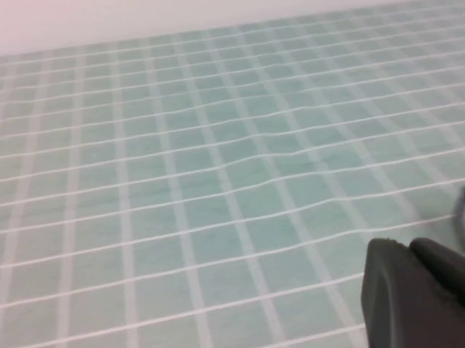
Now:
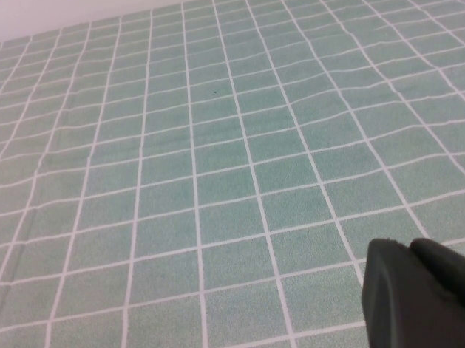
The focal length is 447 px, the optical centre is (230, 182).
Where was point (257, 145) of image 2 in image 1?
[189, 211]
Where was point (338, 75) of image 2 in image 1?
[266, 139]
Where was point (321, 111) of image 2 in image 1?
[252, 176]
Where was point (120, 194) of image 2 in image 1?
[44, 264]
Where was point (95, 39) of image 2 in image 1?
[19, 76]
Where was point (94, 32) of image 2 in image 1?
[19, 67]
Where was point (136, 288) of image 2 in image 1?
out of view
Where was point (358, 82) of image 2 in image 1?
[285, 147]
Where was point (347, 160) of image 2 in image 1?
[275, 232]
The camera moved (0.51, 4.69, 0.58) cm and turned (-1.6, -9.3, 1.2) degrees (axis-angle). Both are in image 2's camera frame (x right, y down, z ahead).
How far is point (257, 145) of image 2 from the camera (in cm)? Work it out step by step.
Same point in image 1: (189, 211)
Lens distortion: small
With the camera's turn undone = (189, 211) rotated by (1.6, 9.3, -1.2) degrees = (262, 199)
Parallax in y = 199 - 145 = 54 px
Pixels from centre = 199 - 182 = 17 px
Depth = (focal length × move down - pixels from centre × move ahead) / parallax = (447 × 4.69 - 17 × 0.58) / 54 = (2096.43 - 9.86) / 54 = 2086.57 / 54 = 38.6 cm
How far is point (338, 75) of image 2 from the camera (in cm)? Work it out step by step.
Same point in image 1: (266, 139)
Lens distortion: small
With the camera's turn undone = (266, 139) rotated by (1.6, 9.3, -1.2) degrees = (340, 123)
Parallax in y = 123 - 75 = 48 px
Pixels from centre = 123 - 182 = -59 px
Depth = (focal length × move down - pixels from centre × move ahead) / parallax = (447 × 4.69 - (-59) × 0.58) / 48 = (2096.43 - (-34.22)) / 48 = 2130.65 / 48 = 44.4 cm
